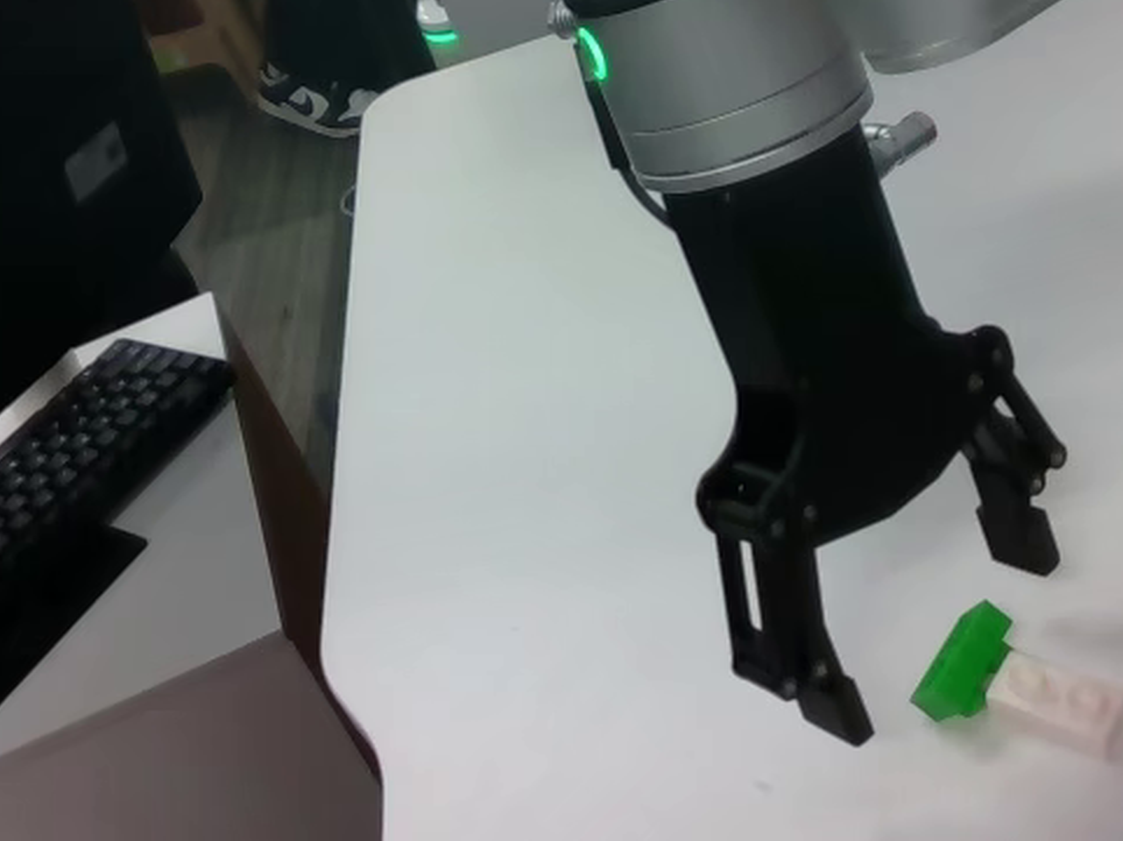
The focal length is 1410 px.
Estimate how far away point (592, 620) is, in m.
0.442
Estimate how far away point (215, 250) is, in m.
2.123
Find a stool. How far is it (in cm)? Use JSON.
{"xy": [189, 3], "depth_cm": 243.8}
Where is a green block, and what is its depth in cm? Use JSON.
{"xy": [951, 690], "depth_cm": 37.2}
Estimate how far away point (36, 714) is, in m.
0.772
